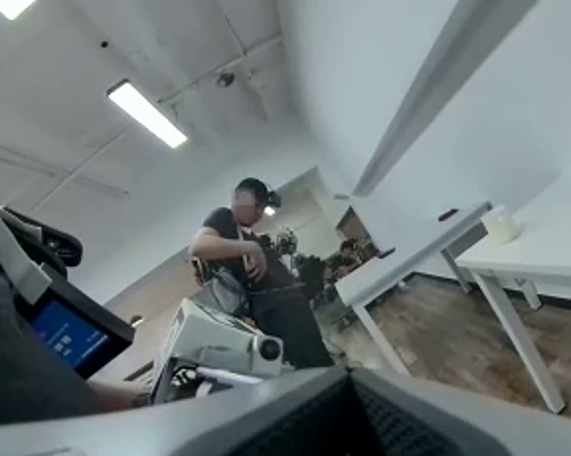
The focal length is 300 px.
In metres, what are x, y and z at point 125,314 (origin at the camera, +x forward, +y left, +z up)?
(4.656, 2.631, -1.385)

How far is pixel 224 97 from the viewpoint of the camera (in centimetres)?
353.9

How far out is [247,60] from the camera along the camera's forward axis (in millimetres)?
2914

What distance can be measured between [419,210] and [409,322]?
1069 mm

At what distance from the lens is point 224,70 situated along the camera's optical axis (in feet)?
9.287

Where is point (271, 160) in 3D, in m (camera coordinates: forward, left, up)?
(4.281, 0.213, 0.966)

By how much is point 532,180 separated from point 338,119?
1899mm

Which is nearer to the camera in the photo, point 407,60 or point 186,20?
point 407,60

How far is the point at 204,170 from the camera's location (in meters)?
4.391

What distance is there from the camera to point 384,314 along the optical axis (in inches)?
127.04

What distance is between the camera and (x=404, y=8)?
98.1 centimetres

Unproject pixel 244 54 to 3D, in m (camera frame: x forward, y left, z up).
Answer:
(2.756, 0.465, 1.712)

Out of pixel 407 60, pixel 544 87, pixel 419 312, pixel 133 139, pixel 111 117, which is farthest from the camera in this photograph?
pixel 133 139

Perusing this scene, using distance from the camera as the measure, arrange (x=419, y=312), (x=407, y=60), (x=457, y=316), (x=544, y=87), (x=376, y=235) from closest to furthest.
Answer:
(x=544, y=87)
(x=407, y=60)
(x=457, y=316)
(x=419, y=312)
(x=376, y=235)

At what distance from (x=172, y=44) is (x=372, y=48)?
6.326 ft

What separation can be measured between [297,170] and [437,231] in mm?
2861

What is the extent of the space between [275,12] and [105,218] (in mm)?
3824

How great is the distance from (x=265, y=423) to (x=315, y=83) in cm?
295.9

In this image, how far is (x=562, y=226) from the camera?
507 millimetres

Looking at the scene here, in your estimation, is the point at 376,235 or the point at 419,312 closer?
the point at 419,312

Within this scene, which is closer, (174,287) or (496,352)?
(496,352)

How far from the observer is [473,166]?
1.382m

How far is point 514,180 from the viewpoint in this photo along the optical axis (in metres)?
1.109
